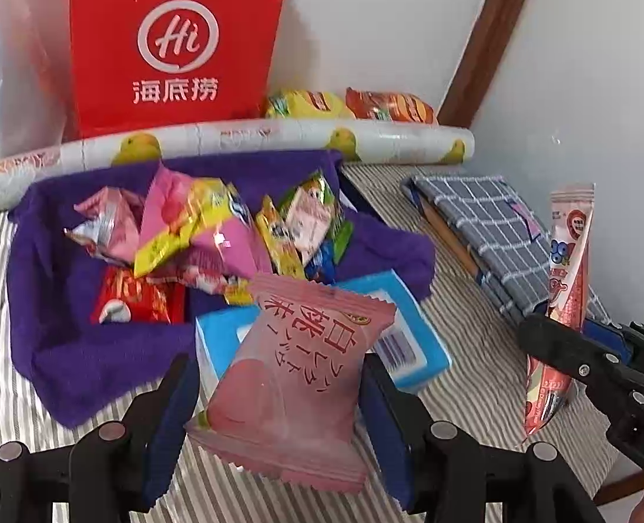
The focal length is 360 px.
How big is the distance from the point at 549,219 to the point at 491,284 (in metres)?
0.345

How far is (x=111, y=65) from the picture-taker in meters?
0.283

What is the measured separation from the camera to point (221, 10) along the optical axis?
11.57 inches

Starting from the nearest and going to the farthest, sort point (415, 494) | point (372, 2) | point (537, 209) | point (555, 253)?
point (415, 494)
point (555, 253)
point (372, 2)
point (537, 209)

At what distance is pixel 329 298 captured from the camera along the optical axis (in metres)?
0.120

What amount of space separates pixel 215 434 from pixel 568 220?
0.536 feet

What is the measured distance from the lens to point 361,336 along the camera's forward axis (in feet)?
0.387

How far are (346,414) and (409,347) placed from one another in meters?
0.141

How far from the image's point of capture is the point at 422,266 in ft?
1.078

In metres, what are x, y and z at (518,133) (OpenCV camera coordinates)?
(0.399, -0.252, 0.612)

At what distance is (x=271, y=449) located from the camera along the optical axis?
8.9cm

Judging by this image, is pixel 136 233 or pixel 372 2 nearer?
pixel 136 233

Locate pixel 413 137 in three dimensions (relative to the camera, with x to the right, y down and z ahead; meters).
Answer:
(0.141, -0.185, 0.509)

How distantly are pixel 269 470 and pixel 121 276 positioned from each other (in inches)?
8.26

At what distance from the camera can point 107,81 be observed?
29.4cm

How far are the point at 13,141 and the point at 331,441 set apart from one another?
39.4 centimetres

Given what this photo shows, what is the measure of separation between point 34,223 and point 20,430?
6.59 inches

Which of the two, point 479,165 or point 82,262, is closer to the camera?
point 82,262

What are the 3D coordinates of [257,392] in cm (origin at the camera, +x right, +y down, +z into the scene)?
(-1.7, 3.7, 9.6)

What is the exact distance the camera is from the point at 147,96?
1.089 feet

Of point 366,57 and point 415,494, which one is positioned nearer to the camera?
point 415,494

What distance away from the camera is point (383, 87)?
61.4 cm

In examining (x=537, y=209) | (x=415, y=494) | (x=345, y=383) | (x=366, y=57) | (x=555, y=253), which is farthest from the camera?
(x=537, y=209)
